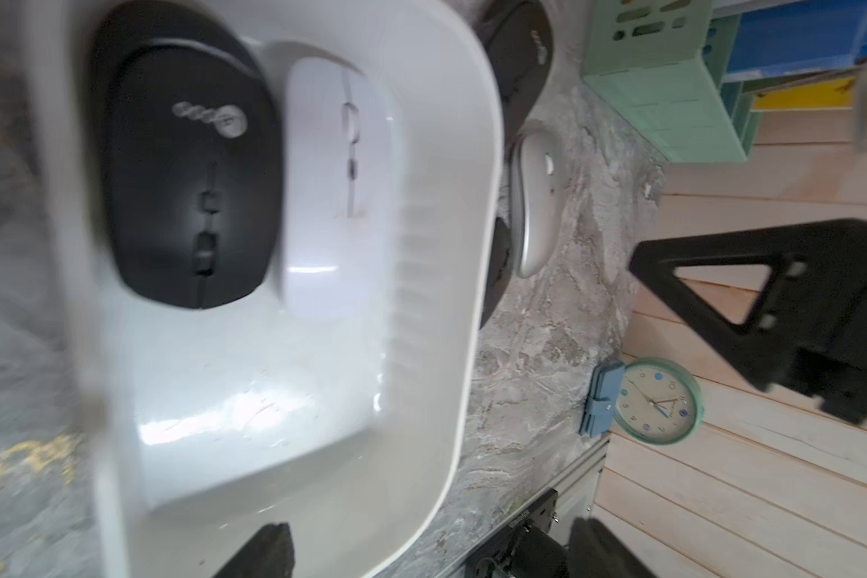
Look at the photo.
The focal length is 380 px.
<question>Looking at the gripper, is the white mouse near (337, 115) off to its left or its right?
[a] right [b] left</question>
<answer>b</answer>
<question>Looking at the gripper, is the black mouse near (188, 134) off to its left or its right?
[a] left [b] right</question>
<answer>a</answer>
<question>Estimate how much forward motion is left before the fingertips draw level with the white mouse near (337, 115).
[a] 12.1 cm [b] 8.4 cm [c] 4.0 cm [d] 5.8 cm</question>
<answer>a</answer>
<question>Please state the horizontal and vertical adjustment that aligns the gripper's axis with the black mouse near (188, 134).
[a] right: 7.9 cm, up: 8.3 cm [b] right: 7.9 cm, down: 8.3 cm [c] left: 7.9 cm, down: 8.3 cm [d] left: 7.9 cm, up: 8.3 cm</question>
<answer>d</answer>
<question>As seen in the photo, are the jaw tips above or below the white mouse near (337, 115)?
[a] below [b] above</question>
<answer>a</answer>
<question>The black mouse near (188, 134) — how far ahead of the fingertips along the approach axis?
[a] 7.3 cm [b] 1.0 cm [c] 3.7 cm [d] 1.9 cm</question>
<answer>a</answer>
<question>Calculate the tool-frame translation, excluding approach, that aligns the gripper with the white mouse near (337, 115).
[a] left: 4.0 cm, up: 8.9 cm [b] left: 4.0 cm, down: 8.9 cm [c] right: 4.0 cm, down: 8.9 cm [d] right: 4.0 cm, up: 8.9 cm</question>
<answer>a</answer>
